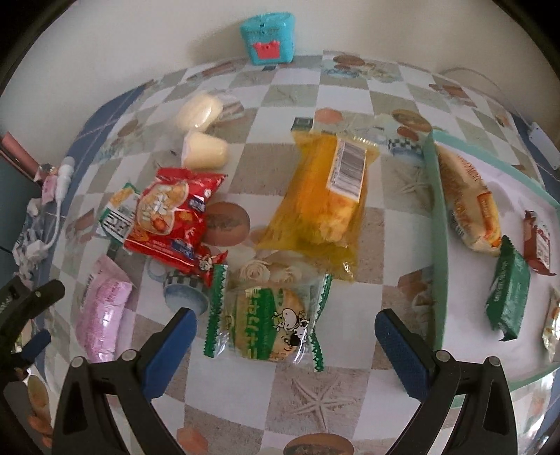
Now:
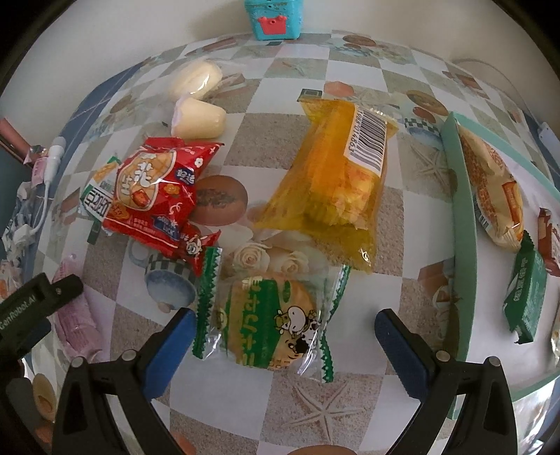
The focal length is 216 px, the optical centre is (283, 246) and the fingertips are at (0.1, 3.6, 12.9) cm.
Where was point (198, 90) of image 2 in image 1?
[202, 123]
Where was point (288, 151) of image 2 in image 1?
[283, 179]
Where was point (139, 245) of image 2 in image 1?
[157, 263]
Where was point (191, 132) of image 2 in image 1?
[199, 163]
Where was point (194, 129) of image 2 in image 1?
[202, 161]
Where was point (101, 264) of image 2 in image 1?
[121, 279]
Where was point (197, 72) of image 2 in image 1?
[201, 105]
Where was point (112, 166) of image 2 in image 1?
[127, 191]
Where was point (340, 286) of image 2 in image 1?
[324, 291]
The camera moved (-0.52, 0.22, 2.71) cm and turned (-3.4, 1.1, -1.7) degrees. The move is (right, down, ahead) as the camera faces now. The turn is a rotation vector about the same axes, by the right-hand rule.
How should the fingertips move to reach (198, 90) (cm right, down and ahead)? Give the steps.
In image 1: (202, 123)
Lens distortion: too large to triangulate
Estimated depth ~ 14.3 cm
Right of the camera ~ -7.5 cm
Down from the camera ~ -13.9 cm
Offset = (right, down, depth) - fingertips = (-7.5, -13.9, 14.3) - (0.1, 3.6, 12.9) = (-7.6, -17.5, 1.4) cm
Between the fingers? no
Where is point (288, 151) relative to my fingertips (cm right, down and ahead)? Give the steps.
In image 1: (283, 179)
Lens distortion: too large to triangulate
Estimated depth ~ 14.9 cm
Right of the camera ~ 0.4 cm
Down from the camera ~ -7.1 cm
Offset = (right, down, depth) - fingertips = (0.4, -7.1, 14.9) - (0.1, 3.6, 12.9) = (0.3, -10.7, 2.0) cm
Between the fingers? no
